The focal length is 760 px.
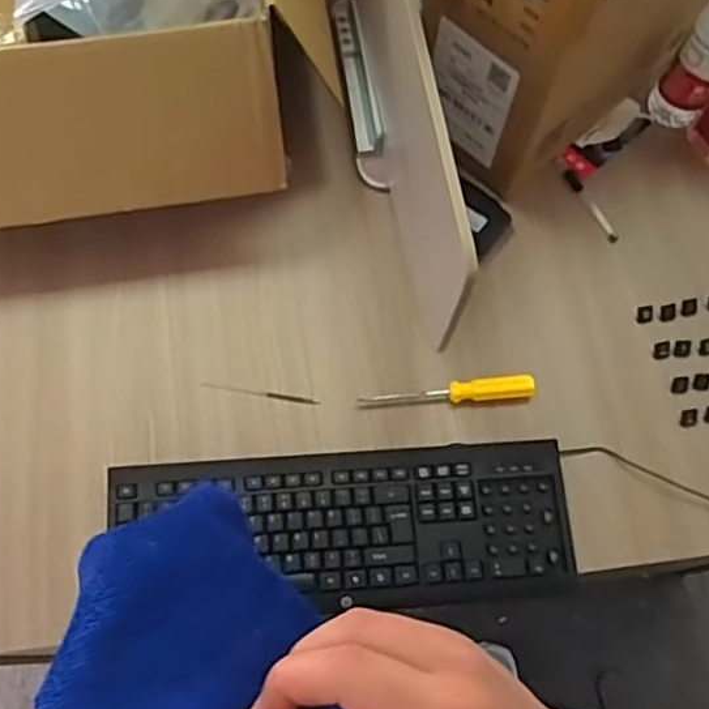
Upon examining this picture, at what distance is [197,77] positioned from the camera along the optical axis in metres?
0.698

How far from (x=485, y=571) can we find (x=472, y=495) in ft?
0.237

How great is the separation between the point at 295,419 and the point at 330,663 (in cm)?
50.6

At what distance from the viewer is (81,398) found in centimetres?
76.8

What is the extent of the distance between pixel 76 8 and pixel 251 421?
41.7 centimetres

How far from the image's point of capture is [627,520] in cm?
76.8

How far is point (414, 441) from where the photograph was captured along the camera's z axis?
2.562 ft

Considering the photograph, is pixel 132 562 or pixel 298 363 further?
pixel 298 363

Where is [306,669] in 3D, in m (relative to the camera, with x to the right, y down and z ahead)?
(-0.018, 0.118, 0.282)

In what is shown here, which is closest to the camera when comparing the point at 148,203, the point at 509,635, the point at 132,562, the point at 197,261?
the point at 132,562

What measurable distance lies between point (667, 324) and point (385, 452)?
1.163 ft

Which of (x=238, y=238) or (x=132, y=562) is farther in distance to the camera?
(x=238, y=238)

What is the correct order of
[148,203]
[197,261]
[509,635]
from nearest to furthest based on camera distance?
1. [148,203]
2. [197,261]
3. [509,635]

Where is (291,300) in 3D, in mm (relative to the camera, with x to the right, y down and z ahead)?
(-70, -59, 836)

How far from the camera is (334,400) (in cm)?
79.7

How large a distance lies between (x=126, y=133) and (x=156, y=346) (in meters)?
0.217

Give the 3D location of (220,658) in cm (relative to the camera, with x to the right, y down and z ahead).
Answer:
(-5.4, 12.2, 30.1)

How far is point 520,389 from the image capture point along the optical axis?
0.806 meters

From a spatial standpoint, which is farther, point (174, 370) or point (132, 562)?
point (174, 370)

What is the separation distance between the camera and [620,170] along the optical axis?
0.923m

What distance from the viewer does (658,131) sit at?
94.7 centimetres

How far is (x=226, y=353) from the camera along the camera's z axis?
0.802 meters

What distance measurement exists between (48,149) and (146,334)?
8.15 inches
